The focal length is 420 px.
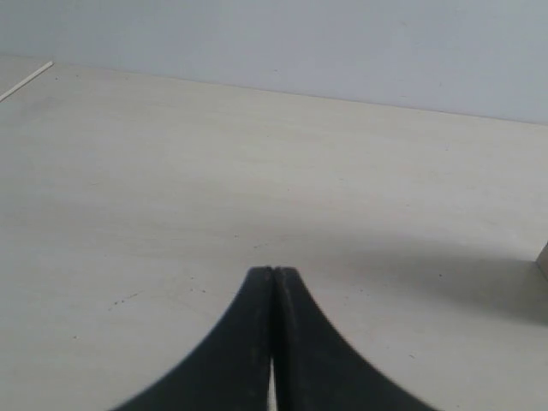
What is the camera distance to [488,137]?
0.601m

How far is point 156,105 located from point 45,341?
0.360m

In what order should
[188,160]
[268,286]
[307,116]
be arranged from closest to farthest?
1. [268,286]
2. [188,160]
3. [307,116]

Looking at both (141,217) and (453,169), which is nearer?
(141,217)

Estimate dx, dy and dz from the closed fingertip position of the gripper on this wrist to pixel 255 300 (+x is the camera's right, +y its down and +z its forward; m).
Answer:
(-0.005, -0.006, -0.025)

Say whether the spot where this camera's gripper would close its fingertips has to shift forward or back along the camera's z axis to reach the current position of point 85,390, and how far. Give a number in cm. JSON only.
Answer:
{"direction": "forward", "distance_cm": 13.4}

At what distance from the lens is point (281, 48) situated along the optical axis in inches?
24.04

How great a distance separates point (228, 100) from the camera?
0.608 m

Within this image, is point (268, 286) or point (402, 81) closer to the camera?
point (268, 286)

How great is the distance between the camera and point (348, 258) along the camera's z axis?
0.369 metres

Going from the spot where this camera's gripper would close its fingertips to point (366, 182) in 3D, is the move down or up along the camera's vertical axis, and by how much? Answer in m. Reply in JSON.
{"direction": "up", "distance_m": 0.036}

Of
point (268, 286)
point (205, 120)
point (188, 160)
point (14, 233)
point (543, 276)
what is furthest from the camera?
point (205, 120)

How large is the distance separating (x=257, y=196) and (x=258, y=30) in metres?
0.287

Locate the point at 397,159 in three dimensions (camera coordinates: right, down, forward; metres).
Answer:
(0.155, -0.033, 0.521)

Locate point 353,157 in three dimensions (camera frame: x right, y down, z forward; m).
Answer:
(0.099, -0.036, 0.515)

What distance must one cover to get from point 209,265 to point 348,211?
0.514 ft

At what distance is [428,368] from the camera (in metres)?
0.288

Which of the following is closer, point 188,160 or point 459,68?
point 188,160

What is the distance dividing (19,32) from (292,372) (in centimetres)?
71.4

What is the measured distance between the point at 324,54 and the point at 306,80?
0.046m

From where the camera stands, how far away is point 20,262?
0.328 m

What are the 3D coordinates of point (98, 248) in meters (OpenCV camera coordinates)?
(-0.143, 0.051, 0.347)

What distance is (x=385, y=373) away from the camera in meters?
0.282

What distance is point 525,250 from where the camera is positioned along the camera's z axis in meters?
0.407

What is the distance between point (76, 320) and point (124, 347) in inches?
1.62

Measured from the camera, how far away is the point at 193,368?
6.9cm

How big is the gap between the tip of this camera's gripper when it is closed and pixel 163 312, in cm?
20.9
